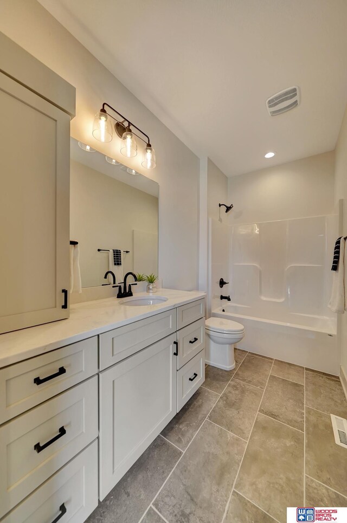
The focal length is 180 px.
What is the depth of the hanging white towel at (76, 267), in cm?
111.8
